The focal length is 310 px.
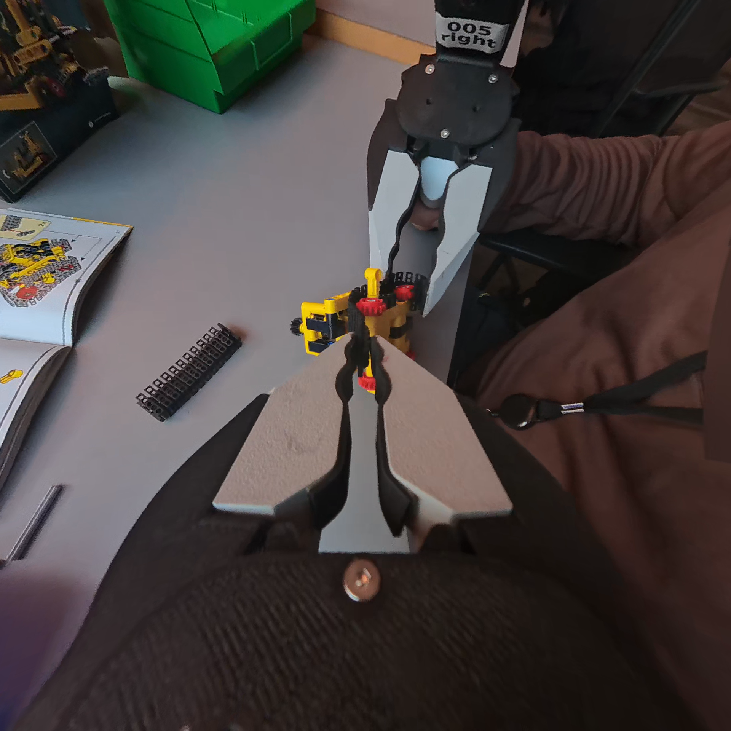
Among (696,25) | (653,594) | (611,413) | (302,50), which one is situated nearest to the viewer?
(653,594)

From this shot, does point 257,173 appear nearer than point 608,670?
No

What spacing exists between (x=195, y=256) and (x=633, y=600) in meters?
0.387

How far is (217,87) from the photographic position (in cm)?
30.7

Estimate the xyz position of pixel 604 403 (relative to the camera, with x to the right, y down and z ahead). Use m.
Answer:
(0.173, 0.027, 0.221)

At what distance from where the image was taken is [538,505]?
2.56 inches

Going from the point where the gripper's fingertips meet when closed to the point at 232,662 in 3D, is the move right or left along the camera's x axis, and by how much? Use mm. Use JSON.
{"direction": "left", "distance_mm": 18}

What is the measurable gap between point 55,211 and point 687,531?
0.499m

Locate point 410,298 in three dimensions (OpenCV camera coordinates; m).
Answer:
(0.031, -0.046, 0.209)

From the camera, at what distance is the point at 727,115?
2.066 m

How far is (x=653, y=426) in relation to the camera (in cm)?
19.5

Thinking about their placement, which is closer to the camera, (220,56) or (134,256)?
(134,256)

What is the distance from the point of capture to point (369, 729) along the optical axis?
3.7 cm

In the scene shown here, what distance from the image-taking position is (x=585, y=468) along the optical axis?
0.718 ft

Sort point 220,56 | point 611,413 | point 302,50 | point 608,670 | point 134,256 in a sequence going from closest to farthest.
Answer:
1. point 608,670
2. point 611,413
3. point 134,256
4. point 220,56
5. point 302,50

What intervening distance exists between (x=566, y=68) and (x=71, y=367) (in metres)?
1.197

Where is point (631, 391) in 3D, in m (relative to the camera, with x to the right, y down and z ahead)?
(0.183, 0.018, 0.212)

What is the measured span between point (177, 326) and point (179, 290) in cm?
3.4

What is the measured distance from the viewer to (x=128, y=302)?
9.49 inches

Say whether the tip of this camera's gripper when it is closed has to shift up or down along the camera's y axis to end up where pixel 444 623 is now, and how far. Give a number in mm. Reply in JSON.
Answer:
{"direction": "down", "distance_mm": 53}

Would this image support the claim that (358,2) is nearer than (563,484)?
No

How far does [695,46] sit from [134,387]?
48.67 inches

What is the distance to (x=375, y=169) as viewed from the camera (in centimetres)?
20.7

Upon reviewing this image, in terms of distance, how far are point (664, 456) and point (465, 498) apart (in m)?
0.198

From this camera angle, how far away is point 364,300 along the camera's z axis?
17.1 centimetres

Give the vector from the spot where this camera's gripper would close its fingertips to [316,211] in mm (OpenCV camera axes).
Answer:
(-48, -138, 151)

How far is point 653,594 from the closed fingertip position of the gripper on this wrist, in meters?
0.210
